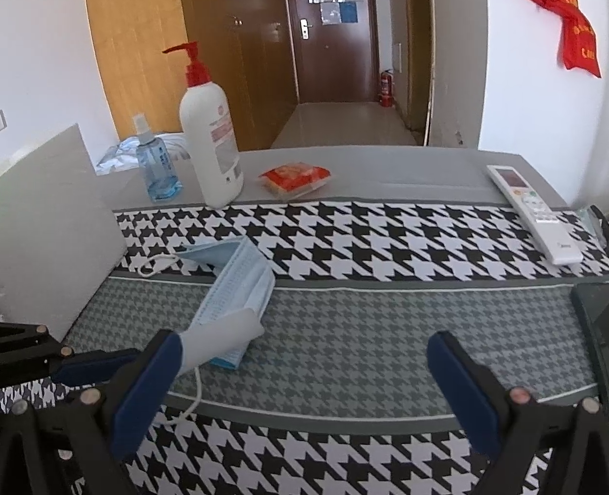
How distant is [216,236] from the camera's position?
1.012ft

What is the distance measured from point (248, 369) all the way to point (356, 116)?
319.0 centimetres

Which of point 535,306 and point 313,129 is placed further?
point 313,129

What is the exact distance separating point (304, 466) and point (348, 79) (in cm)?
384.2

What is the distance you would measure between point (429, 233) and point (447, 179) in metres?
0.124

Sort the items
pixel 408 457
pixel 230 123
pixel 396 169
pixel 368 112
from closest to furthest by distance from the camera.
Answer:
1. pixel 408 457
2. pixel 230 123
3. pixel 396 169
4. pixel 368 112

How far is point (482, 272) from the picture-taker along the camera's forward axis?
9.05 inches

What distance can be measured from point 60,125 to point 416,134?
104.53 inches

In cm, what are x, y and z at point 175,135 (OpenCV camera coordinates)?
(-64.0, -55.4, 131.0)

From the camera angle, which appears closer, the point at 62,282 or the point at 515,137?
the point at 62,282

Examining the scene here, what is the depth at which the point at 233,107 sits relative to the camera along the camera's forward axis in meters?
1.631

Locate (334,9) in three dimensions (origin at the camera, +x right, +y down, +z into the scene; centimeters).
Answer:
(34.9, -278.2, 266.3)

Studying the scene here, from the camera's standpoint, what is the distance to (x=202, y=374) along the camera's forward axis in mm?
188

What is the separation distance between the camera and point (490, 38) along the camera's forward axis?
769 mm

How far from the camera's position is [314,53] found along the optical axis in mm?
3069

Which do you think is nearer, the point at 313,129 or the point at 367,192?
the point at 367,192

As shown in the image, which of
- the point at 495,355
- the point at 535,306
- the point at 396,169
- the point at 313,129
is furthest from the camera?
the point at 313,129

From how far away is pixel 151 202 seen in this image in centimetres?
39.0

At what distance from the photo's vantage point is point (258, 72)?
200.2 centimetres

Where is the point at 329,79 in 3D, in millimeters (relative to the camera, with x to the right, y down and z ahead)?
(314, -2085, 3267)

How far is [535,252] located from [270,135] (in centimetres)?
245.2

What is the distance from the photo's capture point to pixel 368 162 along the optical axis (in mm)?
402

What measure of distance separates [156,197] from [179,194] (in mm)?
34
